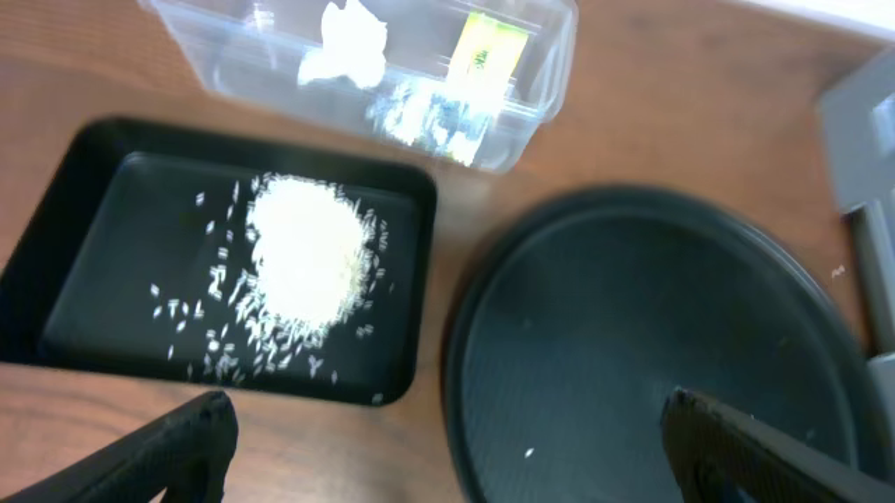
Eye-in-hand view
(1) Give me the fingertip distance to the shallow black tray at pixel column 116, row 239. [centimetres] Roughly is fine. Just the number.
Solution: 36
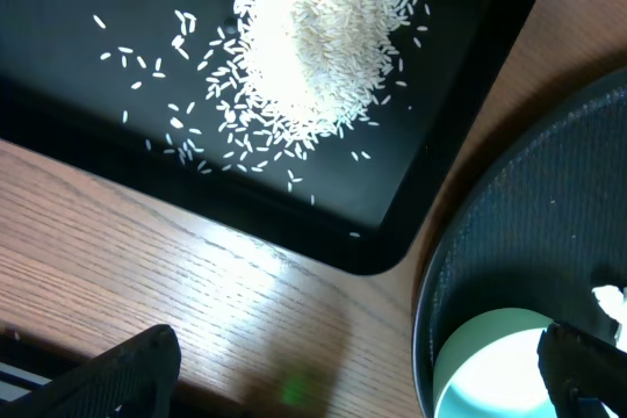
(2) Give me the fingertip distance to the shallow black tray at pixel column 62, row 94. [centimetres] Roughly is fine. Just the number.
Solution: 22
